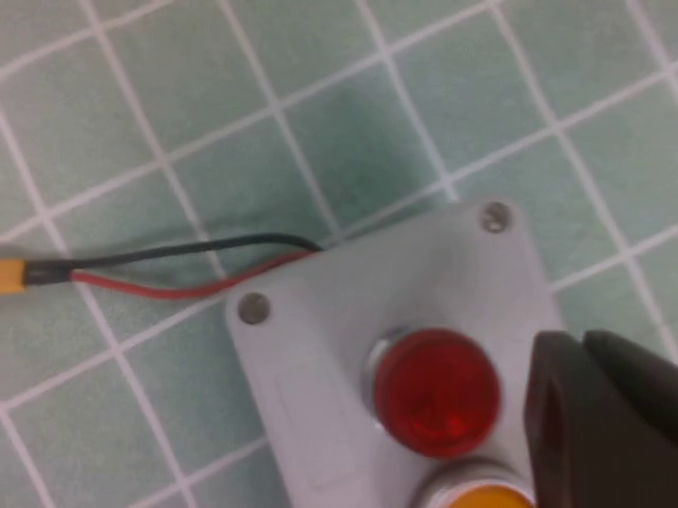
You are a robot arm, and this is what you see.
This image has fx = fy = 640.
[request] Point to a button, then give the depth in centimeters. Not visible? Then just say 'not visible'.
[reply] <434, 389>, 12.7 cm
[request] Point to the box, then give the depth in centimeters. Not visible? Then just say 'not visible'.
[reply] <306, 348>, 14.2 cm
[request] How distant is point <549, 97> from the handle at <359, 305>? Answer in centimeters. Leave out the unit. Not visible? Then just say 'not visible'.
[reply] not visible
